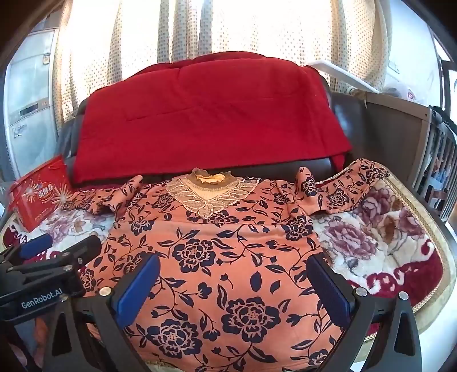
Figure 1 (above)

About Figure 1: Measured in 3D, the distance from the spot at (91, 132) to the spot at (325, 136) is 75.9 cm.
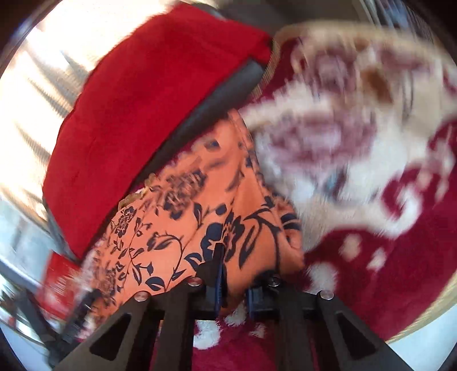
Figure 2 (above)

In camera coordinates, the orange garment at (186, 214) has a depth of 20.2 cm.
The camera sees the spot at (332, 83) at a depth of 20.4 cm.
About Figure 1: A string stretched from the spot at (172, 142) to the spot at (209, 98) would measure 15.7 cm.
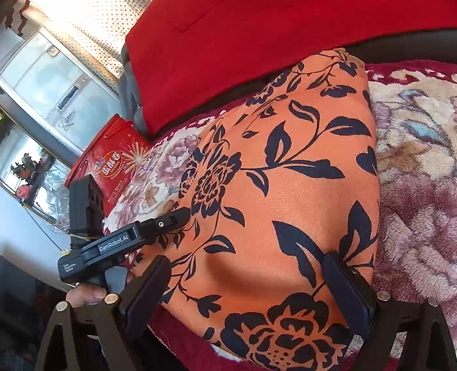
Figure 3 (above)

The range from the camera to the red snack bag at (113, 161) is 57.8 cm.
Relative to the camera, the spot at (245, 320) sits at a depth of 10.5 cm.
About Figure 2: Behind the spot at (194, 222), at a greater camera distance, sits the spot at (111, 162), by 30.8 cm.
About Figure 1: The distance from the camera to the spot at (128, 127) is 43.0 cm.
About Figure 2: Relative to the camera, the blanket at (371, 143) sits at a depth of 14.1 cm.
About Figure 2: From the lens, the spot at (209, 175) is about 21.3 cm away.
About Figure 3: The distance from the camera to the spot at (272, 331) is 9.4 cm.
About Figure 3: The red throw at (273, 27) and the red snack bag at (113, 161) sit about 58.6 cm from each other.
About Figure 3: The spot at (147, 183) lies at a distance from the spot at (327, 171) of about 40.0 cm.
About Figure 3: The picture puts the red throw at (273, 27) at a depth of 31.0 cm.
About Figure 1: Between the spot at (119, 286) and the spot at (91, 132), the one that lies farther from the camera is the spot at (91, 132).
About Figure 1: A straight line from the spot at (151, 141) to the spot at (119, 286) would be 45.3 cm long.
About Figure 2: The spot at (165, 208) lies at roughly 23.8 cm from the camera.
